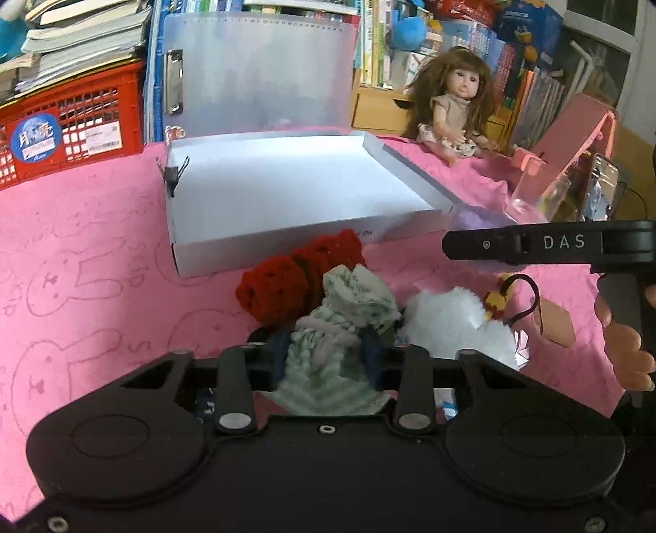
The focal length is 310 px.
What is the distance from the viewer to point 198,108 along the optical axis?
386 millimetres

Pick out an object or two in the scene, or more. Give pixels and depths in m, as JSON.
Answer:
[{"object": "white fluffy toy", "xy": [451, 324], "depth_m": 0.171}, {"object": "crumpled green-and-white striped cloth", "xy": [353, 295], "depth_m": 0.157}]

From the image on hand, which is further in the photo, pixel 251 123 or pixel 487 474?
pixel 251 123

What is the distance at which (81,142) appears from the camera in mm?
324

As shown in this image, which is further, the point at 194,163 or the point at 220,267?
the point at 194,163

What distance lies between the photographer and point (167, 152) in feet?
1.034

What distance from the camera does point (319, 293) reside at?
7.57 inches

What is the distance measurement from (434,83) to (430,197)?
1.000ft

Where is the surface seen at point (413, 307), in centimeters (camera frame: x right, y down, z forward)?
(5.5, 3.1, 18.9)

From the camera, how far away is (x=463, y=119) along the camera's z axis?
528 mm

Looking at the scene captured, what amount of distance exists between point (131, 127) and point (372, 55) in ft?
1.570

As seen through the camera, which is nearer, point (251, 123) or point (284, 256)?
point (284, 256)

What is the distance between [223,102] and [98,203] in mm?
243

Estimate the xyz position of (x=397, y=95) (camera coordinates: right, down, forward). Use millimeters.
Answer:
(143, -331, 545)

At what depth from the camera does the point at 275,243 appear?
23.5 cm

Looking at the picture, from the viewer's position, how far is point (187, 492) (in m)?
0.037

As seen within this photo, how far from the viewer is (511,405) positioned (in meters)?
0.058

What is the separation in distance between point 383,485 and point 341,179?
362 mm
